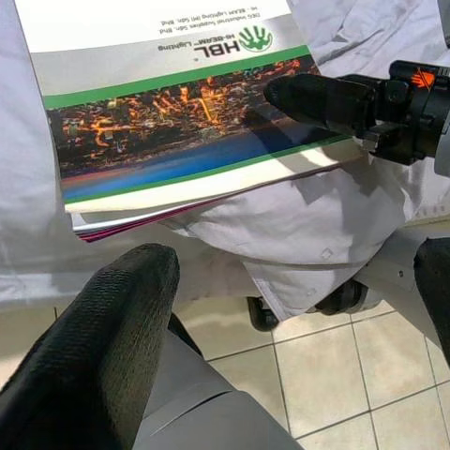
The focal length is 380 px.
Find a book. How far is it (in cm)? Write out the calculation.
Location: (164, 126)
Endpoints: (49, 121), (311, 57)
Span in the image = sqrt((311 - 49)**2 + (121 - 57)**2) = 270 px
Physical span ~ 20.1 cm
Depth = focal length * physical span / span in the image = 380 * 20.1 / 270 = 28.3 cm
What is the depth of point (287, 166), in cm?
28.5
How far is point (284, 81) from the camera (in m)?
0.25
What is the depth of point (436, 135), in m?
0.21
